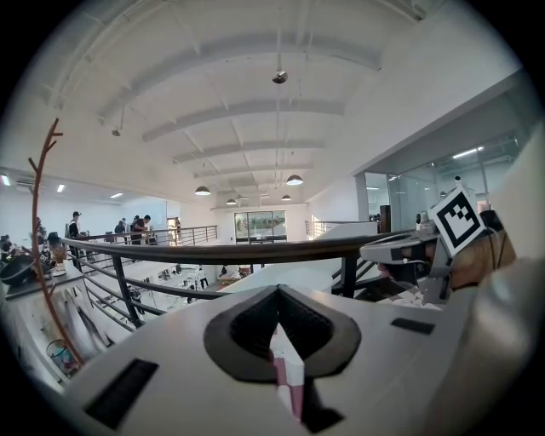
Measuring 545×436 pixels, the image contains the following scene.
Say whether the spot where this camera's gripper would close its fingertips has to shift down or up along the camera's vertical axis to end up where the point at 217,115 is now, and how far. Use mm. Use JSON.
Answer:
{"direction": "up", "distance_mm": 2613}

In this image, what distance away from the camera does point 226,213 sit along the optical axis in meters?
6.530

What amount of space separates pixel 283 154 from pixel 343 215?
9.866 ft

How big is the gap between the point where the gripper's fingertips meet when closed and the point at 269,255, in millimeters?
388

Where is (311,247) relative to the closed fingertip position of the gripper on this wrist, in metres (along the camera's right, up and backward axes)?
(0.131, -0.050, -0.378)

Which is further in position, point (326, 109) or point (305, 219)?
point (305, 219)

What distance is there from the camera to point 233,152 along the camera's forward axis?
3.969 meters

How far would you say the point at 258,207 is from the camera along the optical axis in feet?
20.931

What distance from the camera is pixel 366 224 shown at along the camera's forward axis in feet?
6.685

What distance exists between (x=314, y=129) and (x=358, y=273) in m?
3.838

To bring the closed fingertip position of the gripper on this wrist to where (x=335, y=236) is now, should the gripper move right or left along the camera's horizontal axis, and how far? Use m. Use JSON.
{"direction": "right", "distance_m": 0.983}

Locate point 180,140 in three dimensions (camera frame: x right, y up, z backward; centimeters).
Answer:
(-289.0, 245.8, -305.6)

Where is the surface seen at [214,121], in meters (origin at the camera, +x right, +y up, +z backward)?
(-1.545, 2.522, -2.601)

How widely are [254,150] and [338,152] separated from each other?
2.623 metres

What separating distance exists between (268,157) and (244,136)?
1324 millimetres

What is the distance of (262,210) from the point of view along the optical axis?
21.095 ft

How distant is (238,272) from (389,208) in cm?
688.2

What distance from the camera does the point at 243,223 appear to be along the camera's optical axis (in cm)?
644.9

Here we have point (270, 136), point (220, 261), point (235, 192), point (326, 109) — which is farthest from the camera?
point (235, 192)

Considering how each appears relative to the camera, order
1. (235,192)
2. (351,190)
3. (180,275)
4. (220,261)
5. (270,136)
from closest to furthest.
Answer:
(220,261)
(351,190)
(270,136)
(180,275)
(235,192)

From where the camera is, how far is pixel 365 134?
6.395 feet

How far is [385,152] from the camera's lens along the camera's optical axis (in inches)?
63.78

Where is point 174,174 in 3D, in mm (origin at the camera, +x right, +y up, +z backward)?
(-3777, 1754, -3940)

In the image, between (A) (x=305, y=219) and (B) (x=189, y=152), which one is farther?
(A) (x=305, y=219)

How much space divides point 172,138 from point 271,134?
2.985 metres

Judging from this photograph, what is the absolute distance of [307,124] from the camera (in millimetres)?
3046

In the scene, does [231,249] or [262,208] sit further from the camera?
[262,208]
